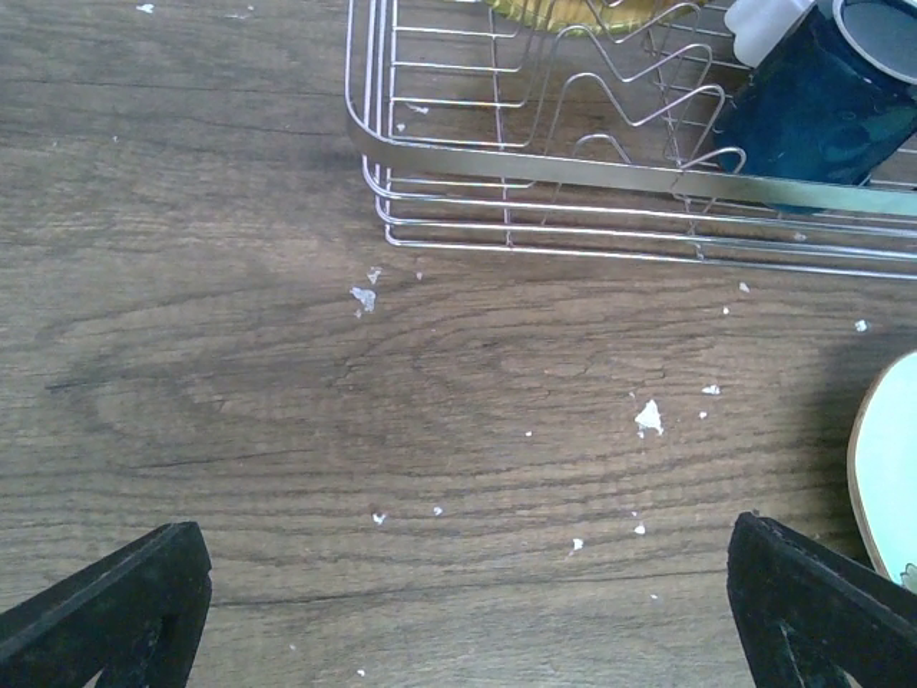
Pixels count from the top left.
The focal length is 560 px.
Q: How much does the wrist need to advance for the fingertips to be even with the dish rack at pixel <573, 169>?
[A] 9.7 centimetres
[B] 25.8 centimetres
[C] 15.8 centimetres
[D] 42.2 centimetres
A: C
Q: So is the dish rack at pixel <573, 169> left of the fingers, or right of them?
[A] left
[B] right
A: B
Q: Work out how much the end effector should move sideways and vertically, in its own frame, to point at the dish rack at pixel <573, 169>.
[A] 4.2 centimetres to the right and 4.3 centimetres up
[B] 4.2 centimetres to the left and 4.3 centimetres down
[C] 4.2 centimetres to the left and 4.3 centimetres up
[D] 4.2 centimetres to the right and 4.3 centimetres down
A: A
